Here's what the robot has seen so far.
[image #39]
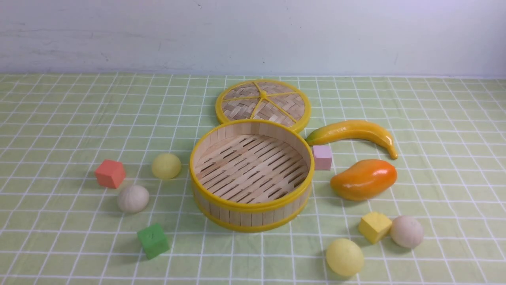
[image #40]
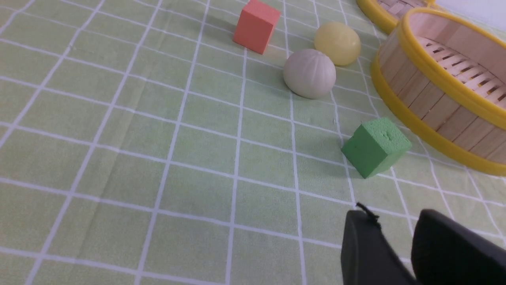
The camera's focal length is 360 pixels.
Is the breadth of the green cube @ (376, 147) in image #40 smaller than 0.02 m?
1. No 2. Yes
1.
